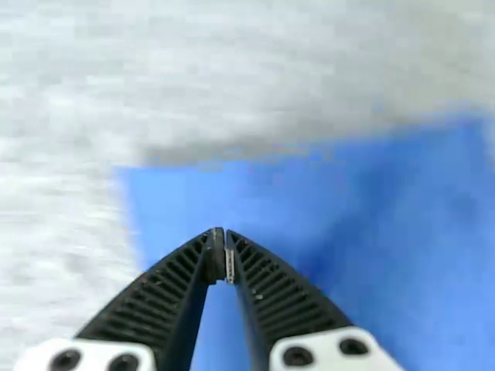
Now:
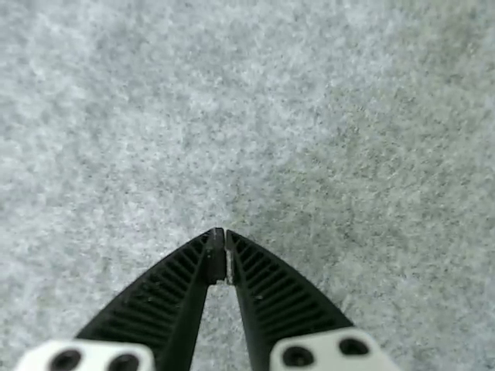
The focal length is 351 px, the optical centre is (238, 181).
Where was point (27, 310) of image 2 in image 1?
out of view
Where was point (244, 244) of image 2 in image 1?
on the gripper
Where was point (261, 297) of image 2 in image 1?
on the gripper
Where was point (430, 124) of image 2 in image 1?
out of view
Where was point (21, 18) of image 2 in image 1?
out of view
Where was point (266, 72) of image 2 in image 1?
out of view
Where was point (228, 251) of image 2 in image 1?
on the gripper
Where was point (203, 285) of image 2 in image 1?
on the gripper
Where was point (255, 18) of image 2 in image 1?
out of view
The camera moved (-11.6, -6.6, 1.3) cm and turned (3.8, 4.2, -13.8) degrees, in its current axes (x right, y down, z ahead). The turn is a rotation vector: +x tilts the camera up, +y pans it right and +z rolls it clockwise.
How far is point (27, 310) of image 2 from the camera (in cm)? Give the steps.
Same point in image 1: out of view, so can't triangulate
Depth ~ 14.0 cm
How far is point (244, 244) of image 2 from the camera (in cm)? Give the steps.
Same point in image 1: it moves with the camera, so can't triangulate
Depth ~ 11.7 cm
